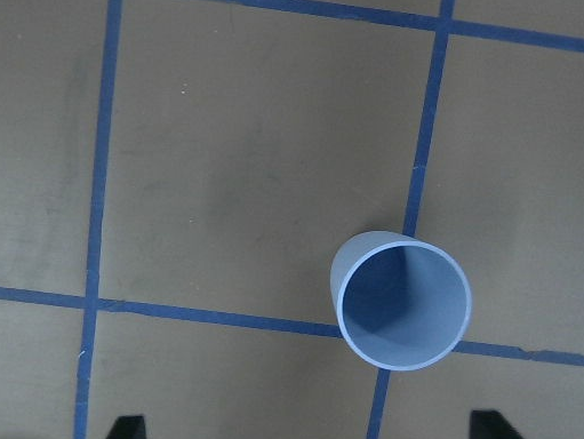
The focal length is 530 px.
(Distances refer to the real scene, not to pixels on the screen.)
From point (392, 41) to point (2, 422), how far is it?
1.398ft

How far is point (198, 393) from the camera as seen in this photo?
0.42 metres

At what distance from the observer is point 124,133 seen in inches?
15.37

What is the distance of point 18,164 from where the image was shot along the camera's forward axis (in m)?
0.39

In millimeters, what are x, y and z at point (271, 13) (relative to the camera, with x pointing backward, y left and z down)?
(-385, 15, -148)

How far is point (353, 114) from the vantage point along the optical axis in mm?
399

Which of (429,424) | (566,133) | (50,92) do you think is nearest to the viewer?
(50,92)

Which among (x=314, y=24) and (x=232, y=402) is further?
(x=232, y=402)

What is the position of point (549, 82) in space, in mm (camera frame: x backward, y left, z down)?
(-405, -190, -101)

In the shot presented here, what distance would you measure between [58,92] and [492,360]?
394 millimetres

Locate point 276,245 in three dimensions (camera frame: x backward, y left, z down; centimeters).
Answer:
(-41.0, 1.2, 2.0)

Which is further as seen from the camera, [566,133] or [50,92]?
[566,133]

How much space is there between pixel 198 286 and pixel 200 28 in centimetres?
19.2

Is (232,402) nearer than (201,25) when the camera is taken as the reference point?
No

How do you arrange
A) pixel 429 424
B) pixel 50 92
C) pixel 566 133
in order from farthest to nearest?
pixel 429 424
pixel 566 133
pixel 50 92

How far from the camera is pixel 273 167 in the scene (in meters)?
0.40

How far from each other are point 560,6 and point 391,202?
0.18 m

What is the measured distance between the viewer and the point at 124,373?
417 millimetres

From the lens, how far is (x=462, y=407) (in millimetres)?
439

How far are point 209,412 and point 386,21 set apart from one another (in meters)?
0.33

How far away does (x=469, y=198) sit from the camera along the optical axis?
1.357 ft

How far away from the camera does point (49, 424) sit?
419 mm

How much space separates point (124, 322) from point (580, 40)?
1.321ft
